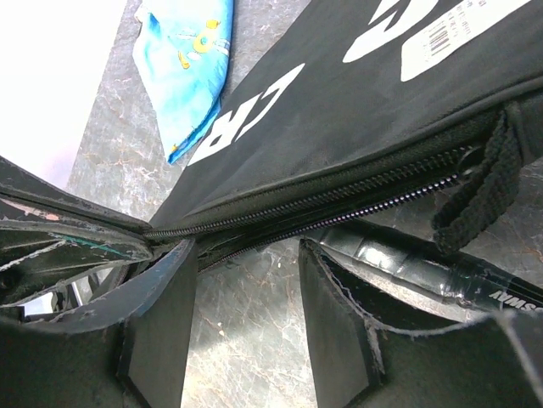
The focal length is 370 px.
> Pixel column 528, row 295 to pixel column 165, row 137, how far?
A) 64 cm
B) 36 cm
B) 36 cm
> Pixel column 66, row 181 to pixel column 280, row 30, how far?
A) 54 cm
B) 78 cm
A) 54 cm
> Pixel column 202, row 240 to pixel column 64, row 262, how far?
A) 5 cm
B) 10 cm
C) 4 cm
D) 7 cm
D) 7 cm
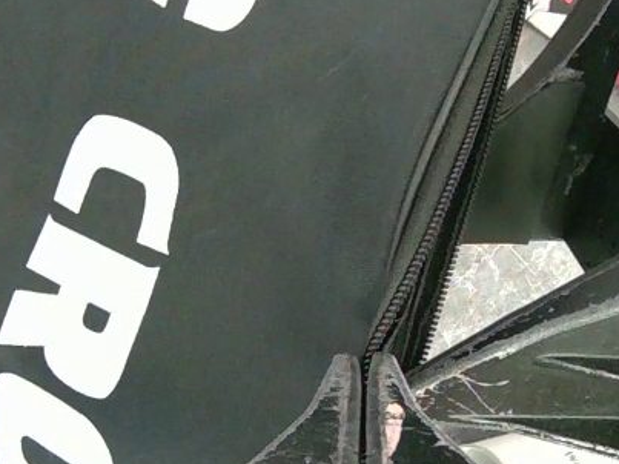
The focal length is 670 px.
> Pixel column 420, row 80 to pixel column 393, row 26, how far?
2 cm
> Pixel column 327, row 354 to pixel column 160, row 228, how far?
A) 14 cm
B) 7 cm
B) 7 cm
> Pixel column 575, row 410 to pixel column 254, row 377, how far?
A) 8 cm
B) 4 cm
A) 8 cm
